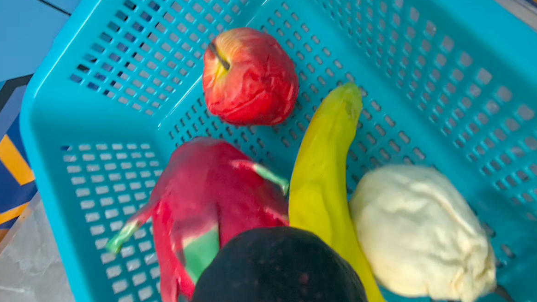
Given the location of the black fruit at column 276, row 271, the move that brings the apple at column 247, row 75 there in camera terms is 2.4 centimetres right, 7.2 centimetres down and 13.3 centimetres back.
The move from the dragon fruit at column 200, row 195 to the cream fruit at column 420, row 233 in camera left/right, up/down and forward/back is 11.7 centimetres right, 1.4 centimetres down and 2.7 centimetres back.
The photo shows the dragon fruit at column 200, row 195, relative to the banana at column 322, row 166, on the left.
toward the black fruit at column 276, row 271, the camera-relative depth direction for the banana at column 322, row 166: closer
